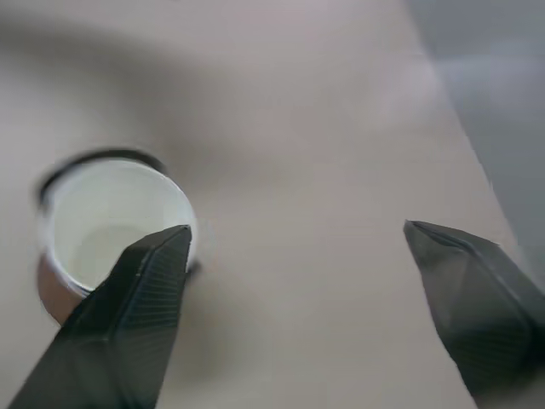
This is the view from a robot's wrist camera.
- deeper object, the spot at pixel (28, 383) vs the spot at pixel (445, 265): spot at pixel (445, 265)
- the spot at pixel (469, 258) to the spot at pixel (445, 265) straight line (cm): 0.8
- depth of the spot at pixel (153, 242) (cm): 8.0
- the spot at pixel (491, 300)–the spot at pixel (153, 242) distance (cm): 7.3
- the spot at pixel (440, 250) depth (from camera) (cm): 8.1
- estimated 3D distance, the spot at pixel (28, 383) to the spot at pixel (464, 377) (cm): 8.4
- the spot at pixel (469, 258) z-depth (cm): 7.1
